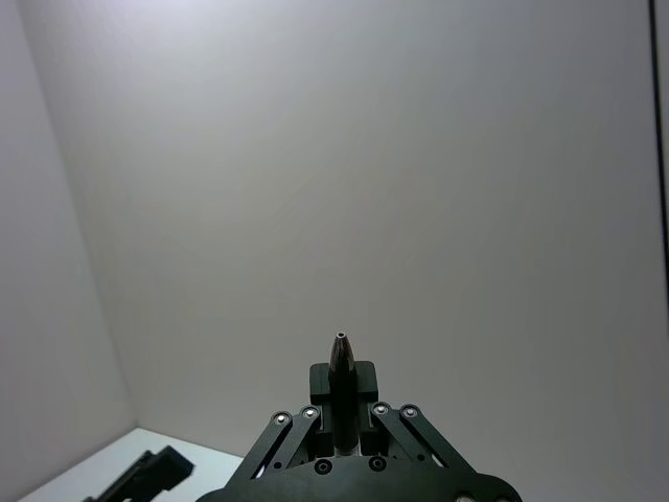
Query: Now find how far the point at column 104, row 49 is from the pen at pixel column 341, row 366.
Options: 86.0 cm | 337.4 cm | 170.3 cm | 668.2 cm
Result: 86.0 cm
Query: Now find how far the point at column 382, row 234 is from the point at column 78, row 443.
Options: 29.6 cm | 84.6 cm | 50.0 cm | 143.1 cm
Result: 84.6 cm
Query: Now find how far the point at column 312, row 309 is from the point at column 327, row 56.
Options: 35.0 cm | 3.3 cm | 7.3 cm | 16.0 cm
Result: 35.0 cm
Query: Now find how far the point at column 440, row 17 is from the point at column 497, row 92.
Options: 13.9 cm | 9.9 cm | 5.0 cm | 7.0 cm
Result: 9.9 cm
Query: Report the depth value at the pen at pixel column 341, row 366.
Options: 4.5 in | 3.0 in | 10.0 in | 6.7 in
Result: 6.7 in
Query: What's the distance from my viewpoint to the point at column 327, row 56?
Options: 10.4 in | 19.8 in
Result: 19.8 in
